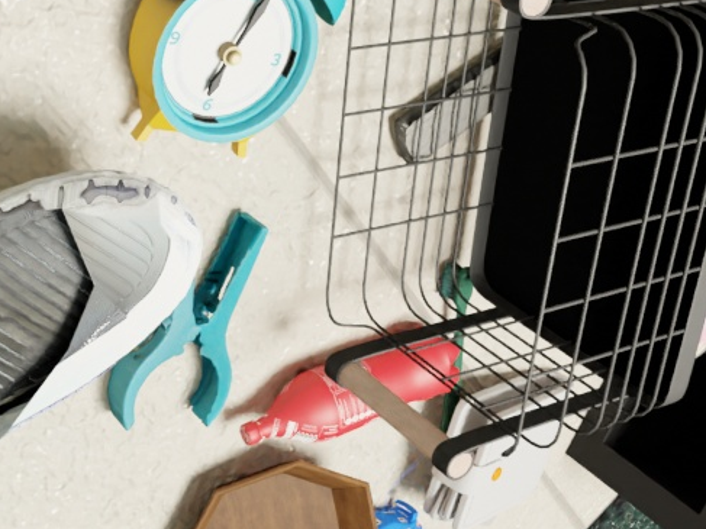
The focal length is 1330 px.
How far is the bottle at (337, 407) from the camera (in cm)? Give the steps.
Edges: (243, 425), (459, 373)
Actual span ~ 12.8 cm
Span in the image = sqrt((459 - 243)**2 + (425 - 373)**2) = 222 px
Depth = focal length * actual span / span in the image = 1330 * 12.8 / 222 = 76.7 cm
